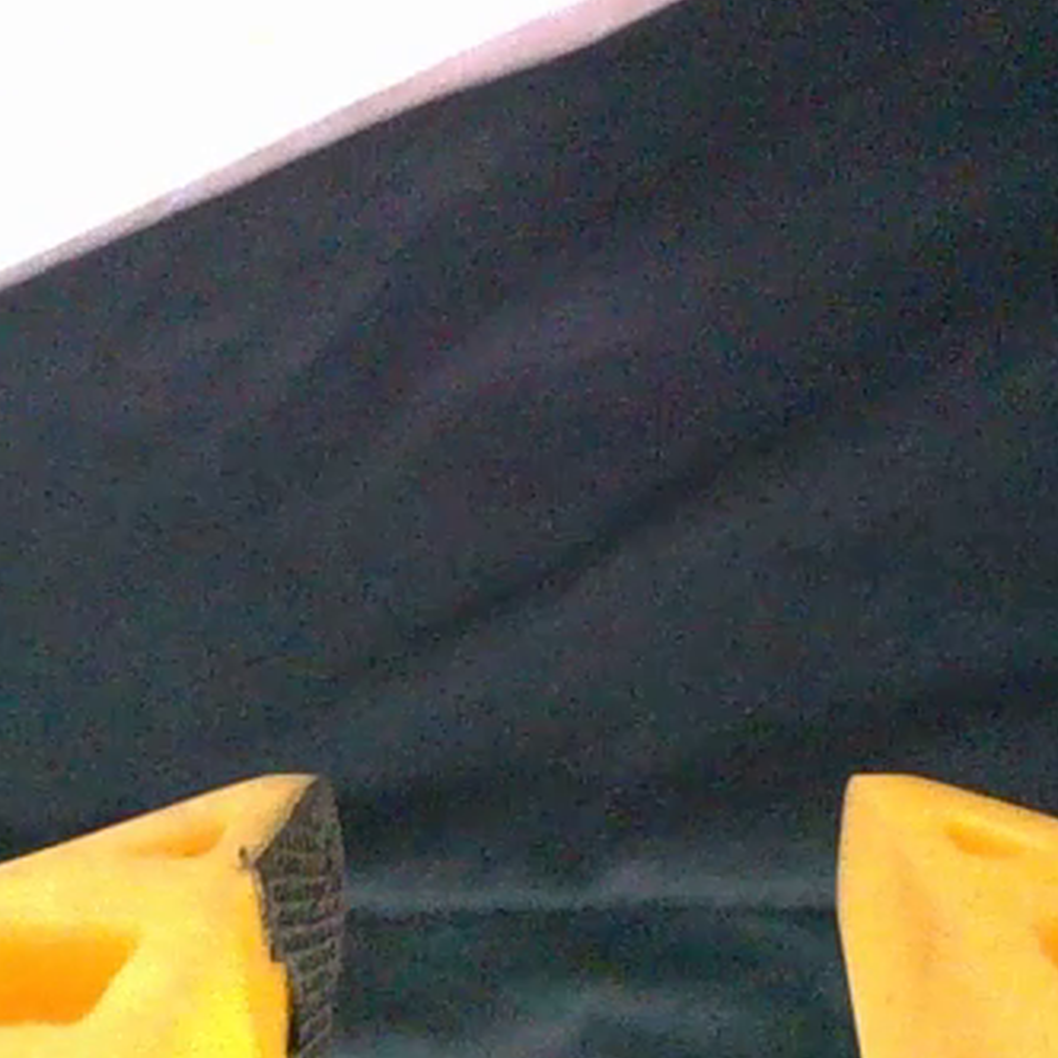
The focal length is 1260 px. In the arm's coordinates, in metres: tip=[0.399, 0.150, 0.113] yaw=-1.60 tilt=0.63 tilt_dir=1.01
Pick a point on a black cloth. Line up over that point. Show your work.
Black cloth: at (1008, 352)
Going straight down, the gripper lands at: (955, 524)
Error right in the picture ~ 0.006 m
Error up in the picture ~ 0.025 m
Picture right, in the arm's axes = (cos(yaw), sin(yaw)) = (cos(-1.60), sin(-1.60)) = (-0.029, -1.000)
Picture up, in the arm's axes = (-sin(yaw), cos(yaw)) = (1.000, -0.029)
Move = error right * picture right + error up * picture up = 0.006 * (-0.029, -1.000) + 0.025 * (1.000, -0.029) = (0.025, -0.007) m
New position = tip + move = (0.399, 0.150) + (0.025, -0.007) = (0.424, 0.143) m
Distance to move = sqrt(0.025**2 + (-0.007)**2) = 0.026 m
Lined up already (within 0.02 m)? 0.026 >= 0.02, so no
